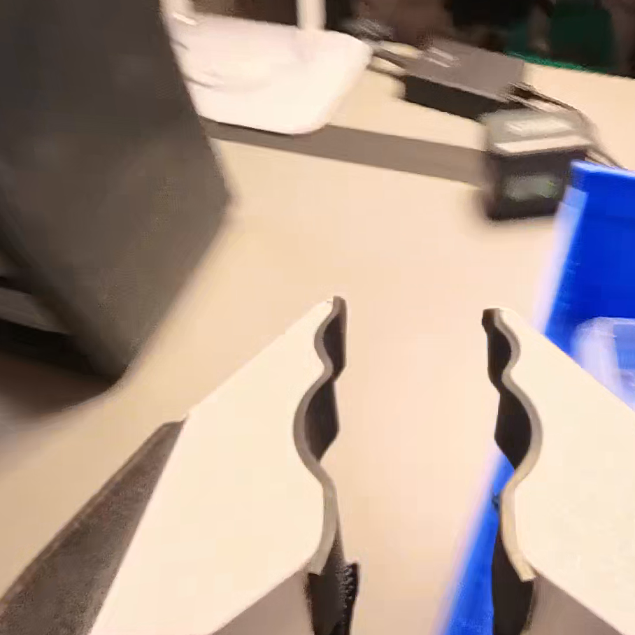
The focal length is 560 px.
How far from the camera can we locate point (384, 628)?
0.25 metres

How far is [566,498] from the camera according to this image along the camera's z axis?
0.07 metres

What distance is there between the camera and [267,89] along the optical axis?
0.56 m

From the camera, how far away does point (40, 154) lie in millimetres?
290

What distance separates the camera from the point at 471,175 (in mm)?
451

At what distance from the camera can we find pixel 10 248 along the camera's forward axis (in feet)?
0.95

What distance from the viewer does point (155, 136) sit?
35.4 cm

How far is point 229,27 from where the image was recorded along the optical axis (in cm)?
64.0

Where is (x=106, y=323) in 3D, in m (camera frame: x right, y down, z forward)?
(-0.111, 0.006, 0.344)

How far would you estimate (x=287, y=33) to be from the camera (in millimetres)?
622
